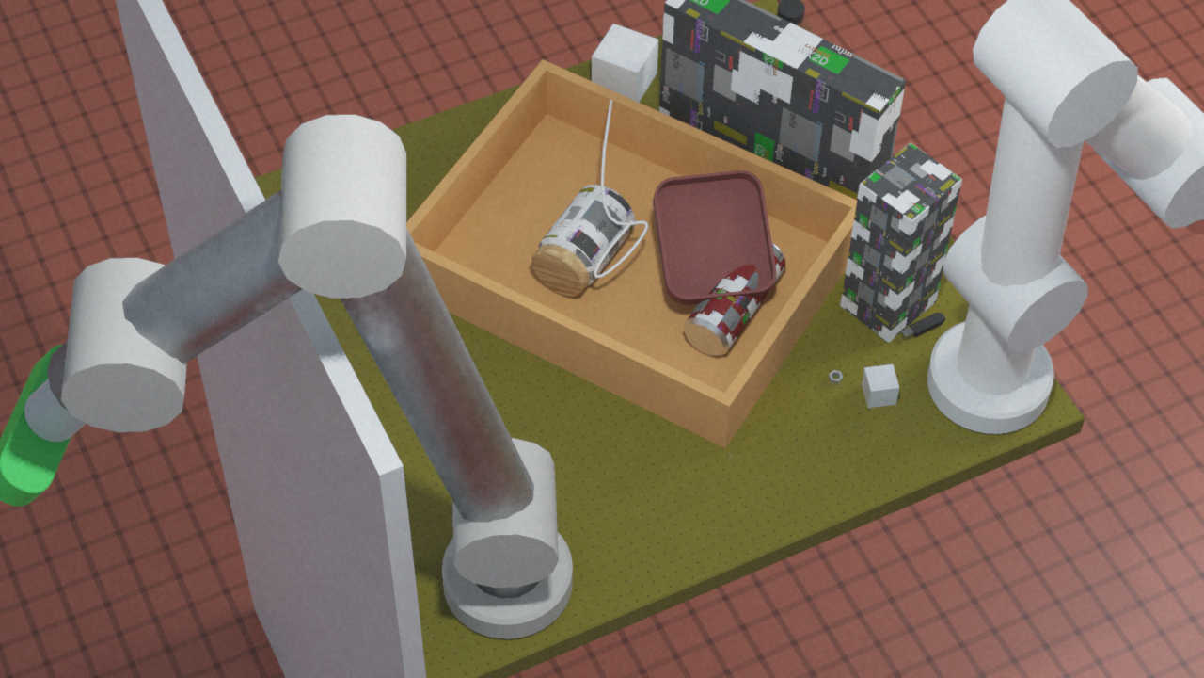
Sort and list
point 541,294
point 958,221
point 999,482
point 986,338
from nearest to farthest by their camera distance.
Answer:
point 986,338 → point 541,294 → point 999,482 → point 958,221

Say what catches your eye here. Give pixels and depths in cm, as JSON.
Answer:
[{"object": "jar", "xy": [581, 240], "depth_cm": 235.2}]

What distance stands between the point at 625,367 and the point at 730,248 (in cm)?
18.5

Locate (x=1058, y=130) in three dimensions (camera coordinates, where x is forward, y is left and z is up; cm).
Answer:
(190.8, -38.5, 17.6)

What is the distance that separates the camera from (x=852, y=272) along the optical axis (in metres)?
2.337

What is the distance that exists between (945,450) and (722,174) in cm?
36.8

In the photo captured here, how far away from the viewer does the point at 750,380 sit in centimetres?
225.6

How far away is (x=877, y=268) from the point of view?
2299 mm

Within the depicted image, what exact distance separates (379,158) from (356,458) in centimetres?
27.7

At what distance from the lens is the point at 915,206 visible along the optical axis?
221.4 centimetres

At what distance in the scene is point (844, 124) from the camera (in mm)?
2346

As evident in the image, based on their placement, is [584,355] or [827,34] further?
[827,34]

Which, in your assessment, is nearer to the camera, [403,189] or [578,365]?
[403,189]

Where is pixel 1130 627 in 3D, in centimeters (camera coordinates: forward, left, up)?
(319.2, -74.5, -40.7)

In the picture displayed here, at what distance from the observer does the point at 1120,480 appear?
333.7 cm

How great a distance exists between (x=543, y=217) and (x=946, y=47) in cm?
157.8

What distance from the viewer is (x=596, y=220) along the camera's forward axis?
93.23 inches

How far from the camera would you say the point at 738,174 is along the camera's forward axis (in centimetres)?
237.0
